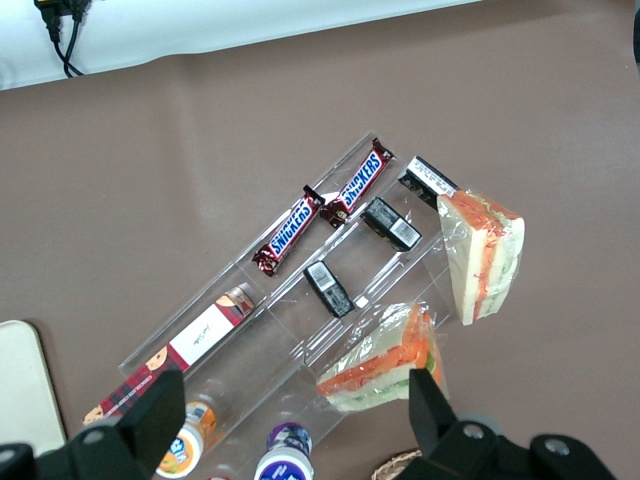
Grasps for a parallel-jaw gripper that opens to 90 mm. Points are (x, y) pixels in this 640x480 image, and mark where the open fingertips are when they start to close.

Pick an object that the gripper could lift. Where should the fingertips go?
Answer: [[311, 300], [345, 275]]

